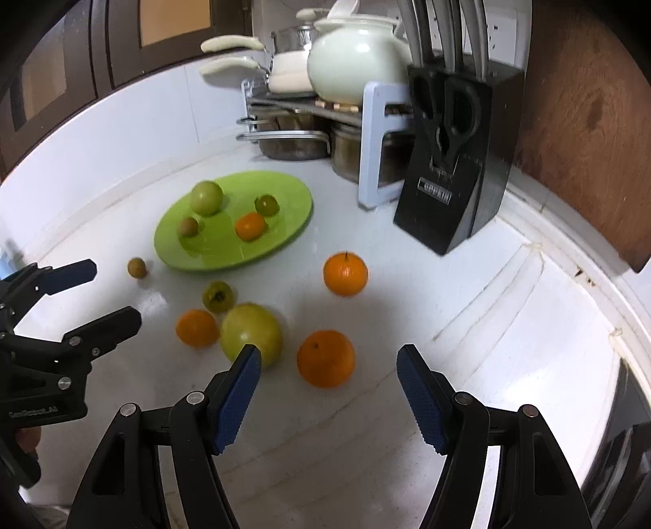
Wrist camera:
farther from camera (the spot at pixel (412, 397) vs the spot at pixel (240, 181)) ... The spot at pixel (240, 181)
distance between the spot at pixel (278, 71) and the spot at pixel (188, 103) ... 0.227 meters
shallower of the spot at pixel (188, 103) and the spot at pixel (278, 71) ... The spot at pixel (278, 71)
the spot at pixel (492, 163) / the spot at pixel (240, 181) distance ... 0.357 meters
farther from viewpoint the spot at pixel (325, 210) vs the spot at pixel (260, 460) ... The spot at pixel (325, 210)
